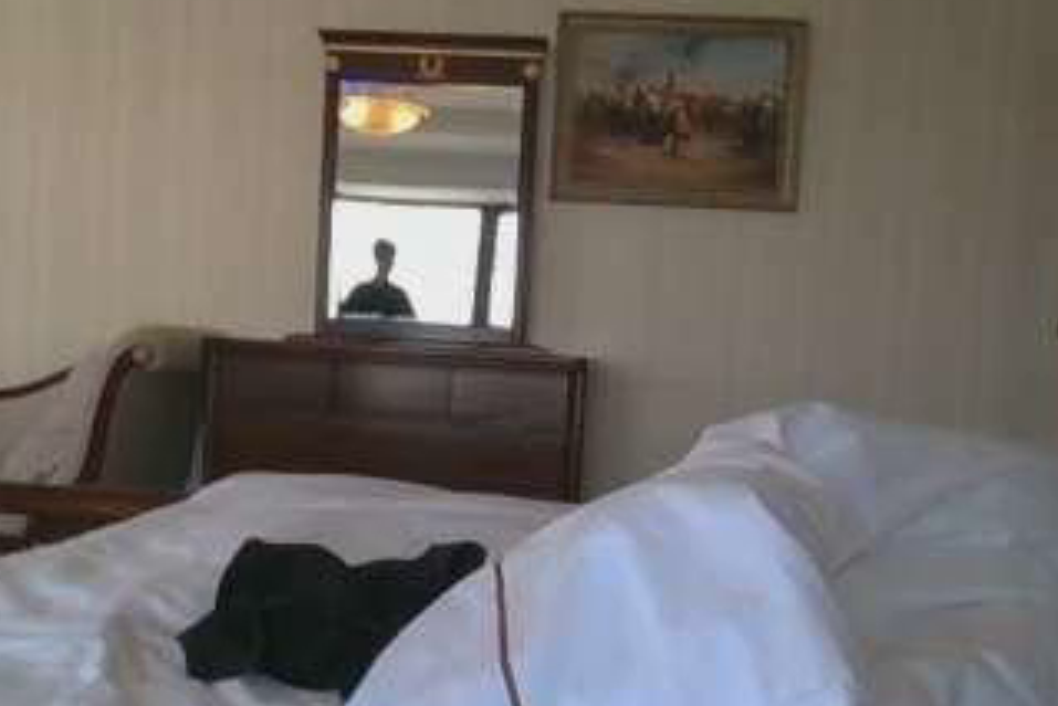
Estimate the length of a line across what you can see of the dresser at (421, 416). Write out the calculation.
Physical span ≈ 111.8 cm
Opposite edges: (204, 403), (582, 426)
Apparent span = √((582 − 204)² + (426 − 403)²) = 379 px
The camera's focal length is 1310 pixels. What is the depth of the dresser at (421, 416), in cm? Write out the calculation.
Distance = focal length × physical span ÷ apparent span = 1310 × 111.8 ÷ 379 = 386.4 cm
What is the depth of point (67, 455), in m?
3.694
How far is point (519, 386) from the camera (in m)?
3.791
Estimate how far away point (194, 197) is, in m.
4.278
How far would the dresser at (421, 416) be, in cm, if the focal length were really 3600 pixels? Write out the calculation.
Distance = focal length × physical span ÷ apparent span = 3600 × 111.8 ÷ 379 = 1062.0 cm
